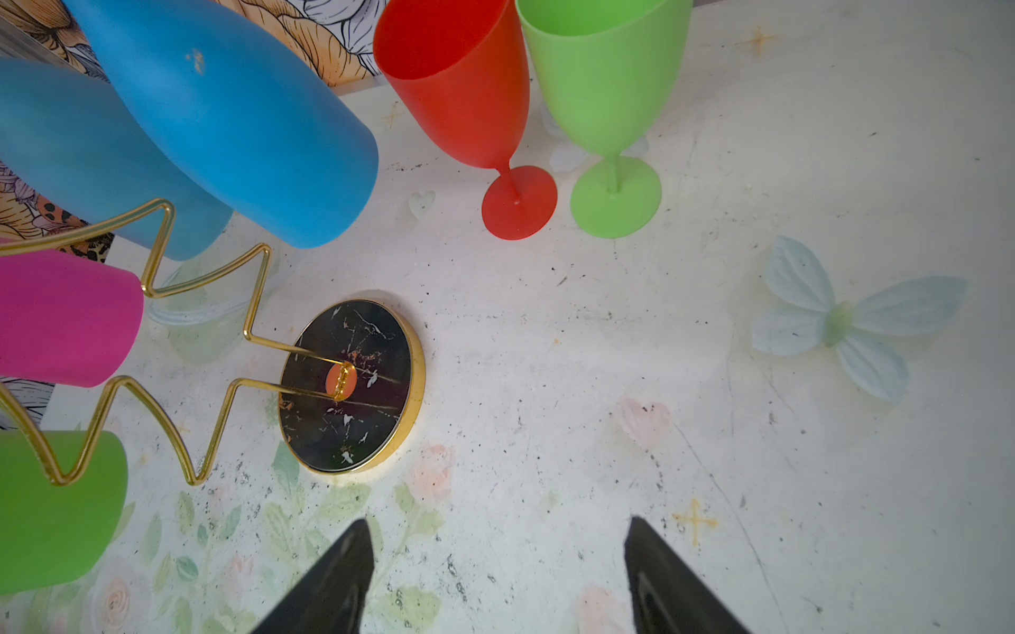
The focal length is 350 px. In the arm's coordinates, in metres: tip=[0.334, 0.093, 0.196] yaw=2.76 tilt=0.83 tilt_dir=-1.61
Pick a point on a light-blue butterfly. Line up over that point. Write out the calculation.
Light-blue butterfly: at (911, 309)
Spot straight below the gripper: (580, 483)
Gap right in the picture ≈ 0.215 m
Gap up in the picture ≈ 0.101 m
Picture right, in the arm's axes = (cos(yaw), sin(yaw)) = (cos(2.76), sin(2.76)) = (-0.928, 0.372)
Picture up, in the arm's axes = (-sin(yaw), cos(yaw)) = (-0.372, -0.928)
Move = gap right × picture right + gap up × picture up = 0.215 × (-0.928, 0.372) + 0.101 × (-0.372, -0.928) = (-0.237, -0.014) m
New position = tip + move = (0.334, 0.093) + (-0.237, -0.014) = (0.097, 0.079) m
Length of the move = √((-0.237)² + (-0.014)²) = 0.237 m
Lined up already (within 0.02 m)? 0.237 ≥ 0.02, so no
